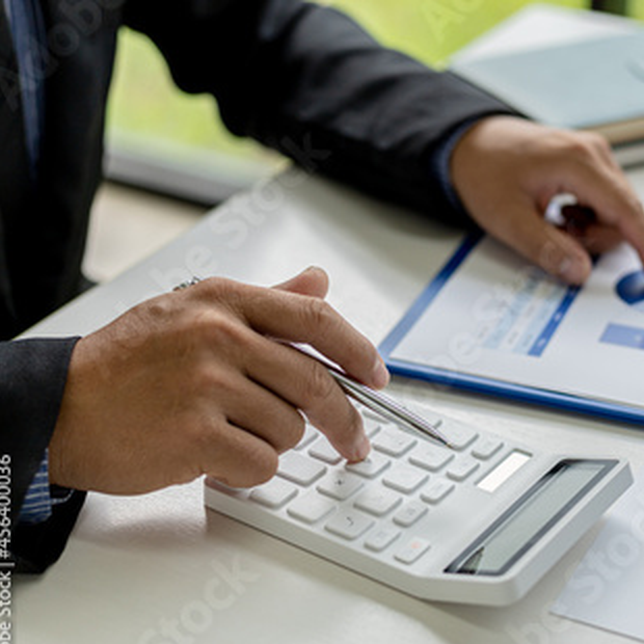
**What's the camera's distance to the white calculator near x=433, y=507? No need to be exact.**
72 centimetres.

